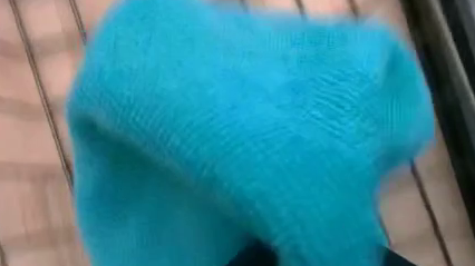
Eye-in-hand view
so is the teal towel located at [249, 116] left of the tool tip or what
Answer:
Yes.
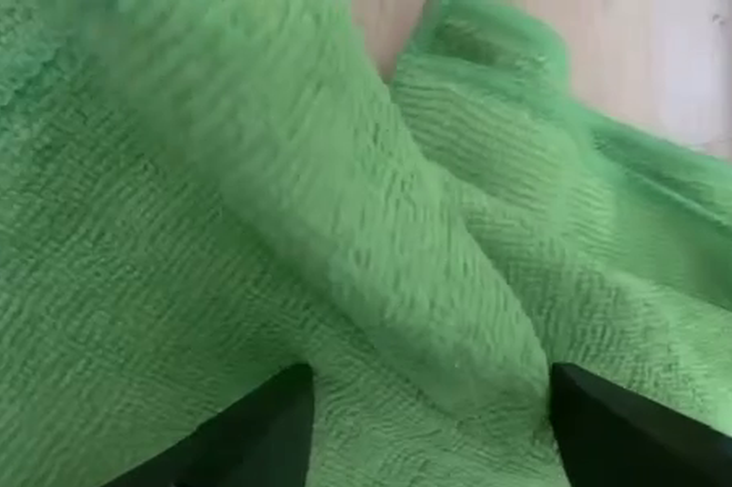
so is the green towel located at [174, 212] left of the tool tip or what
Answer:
Yes.
